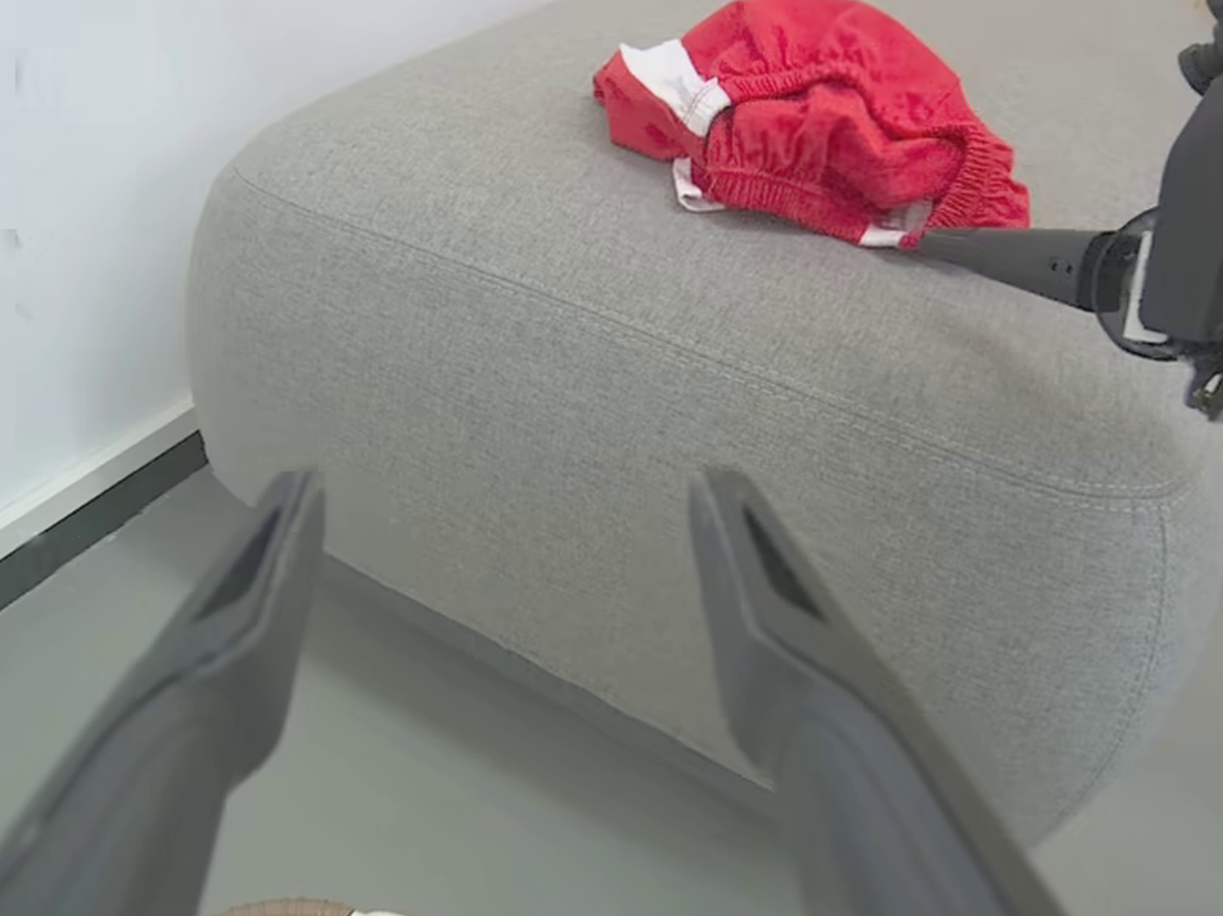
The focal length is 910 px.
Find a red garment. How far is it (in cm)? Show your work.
Position in the image: (797, 106)
Endpoints: (603, 67), (1012, 155)
Span in pixels = √((1012 − 603)² + (155 − 67)²) = 418 px
True span ≈ 19.9 cm
Depth = focal length × true span / span in pixels = 910 × 19.9 / 418 = 43.3 cm
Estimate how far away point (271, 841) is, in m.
0.537
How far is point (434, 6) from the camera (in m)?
0.799
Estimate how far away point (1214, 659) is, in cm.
67.4
